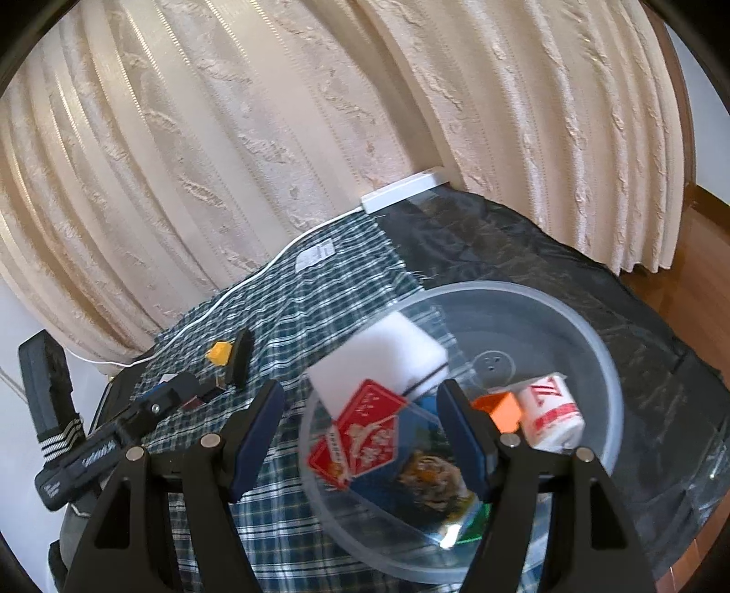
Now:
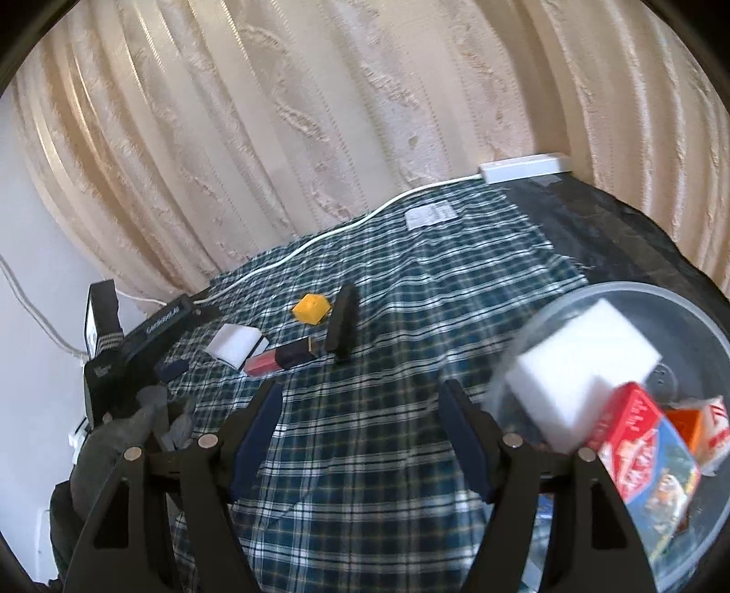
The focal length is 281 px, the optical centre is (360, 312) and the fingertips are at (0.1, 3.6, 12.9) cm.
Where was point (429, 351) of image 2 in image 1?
[293, 373]
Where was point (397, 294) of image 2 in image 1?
[275, 332]
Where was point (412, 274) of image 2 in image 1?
[289, 313]
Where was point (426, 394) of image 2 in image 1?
[288, 406]
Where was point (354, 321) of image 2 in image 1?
[248, 358]
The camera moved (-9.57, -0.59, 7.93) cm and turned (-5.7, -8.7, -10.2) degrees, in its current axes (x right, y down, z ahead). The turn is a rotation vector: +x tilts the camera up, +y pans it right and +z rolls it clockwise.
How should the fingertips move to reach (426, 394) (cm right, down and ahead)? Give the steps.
In image 1: (288, 406)
Lens distortion: too large to triangulate
Estimated depth ≈ 20.6 cm
Right of the camera ≈ 5.1 cm
Down from the camera ≈ 6.4 cm
From the fingertips = (right, down, depth) - fingertips = (5.1, 6.4, 20.6) - (0.1, 3.6, 12.9) = (5.0, 2.8, 7.7) cm
Is that point where the fingertips would close? no
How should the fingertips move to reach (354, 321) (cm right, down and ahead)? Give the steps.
In image 1: (248, 358)
Lens distortion: too large to triangulate
Estimated depth ≈ 30.3 cm
Right of the camera = (x - centre x) × depth / focal length = (354 - 360) × 30.3 / 281 = -0.6 cm
Down from the camera = (y - centre y) × depth / focal length = (321 - 312) × 30.3 / 281 = 1.0 cm
From the fingertips = (right, down, depth) - fingertips = (-0.6, 1.0, 30.3) - (0.1, 3.6, 12.9) = (-0.7, -2.6, 17.4) cm
Is that point where the fingertips would close? no
